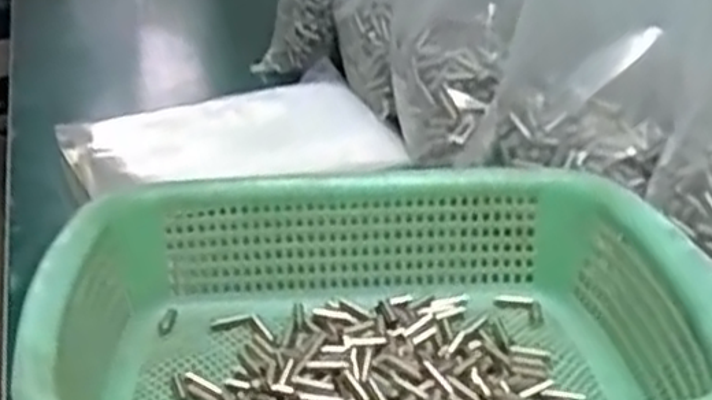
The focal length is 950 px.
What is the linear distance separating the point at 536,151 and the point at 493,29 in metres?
0.14

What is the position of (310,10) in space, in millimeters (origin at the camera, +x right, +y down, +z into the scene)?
(-43, -174, 879)

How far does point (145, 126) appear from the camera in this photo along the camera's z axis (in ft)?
2.39

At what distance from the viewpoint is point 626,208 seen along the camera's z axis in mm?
488

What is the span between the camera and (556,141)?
58.2 centimetres

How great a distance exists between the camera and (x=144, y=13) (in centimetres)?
150.8

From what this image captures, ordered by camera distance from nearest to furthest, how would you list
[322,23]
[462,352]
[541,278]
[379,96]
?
[462,352] → [541,278] → [379,96] → [322,23]

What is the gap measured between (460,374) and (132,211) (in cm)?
19.5

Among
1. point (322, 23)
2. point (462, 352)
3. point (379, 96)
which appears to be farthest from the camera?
point (322, 23)

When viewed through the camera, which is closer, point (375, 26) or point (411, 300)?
point (411, 300)

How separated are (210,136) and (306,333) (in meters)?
0.23

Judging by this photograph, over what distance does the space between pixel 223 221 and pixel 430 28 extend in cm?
27.0

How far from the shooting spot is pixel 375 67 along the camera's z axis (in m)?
0.81

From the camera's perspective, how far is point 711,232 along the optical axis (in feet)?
1.68

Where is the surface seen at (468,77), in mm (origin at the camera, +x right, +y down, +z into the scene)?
(81, -88, 702)

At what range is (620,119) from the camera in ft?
2.01

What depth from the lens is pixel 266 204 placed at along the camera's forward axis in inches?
20.93

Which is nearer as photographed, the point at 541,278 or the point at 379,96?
the point at 541,278

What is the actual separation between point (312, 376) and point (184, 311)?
0.10 meters

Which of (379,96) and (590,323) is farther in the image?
(379,96)

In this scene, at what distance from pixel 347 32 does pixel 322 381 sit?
43.3 cm

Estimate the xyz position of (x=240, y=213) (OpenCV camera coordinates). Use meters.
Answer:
(-0.065, 0.007, 0.531)

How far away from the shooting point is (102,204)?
504 mm
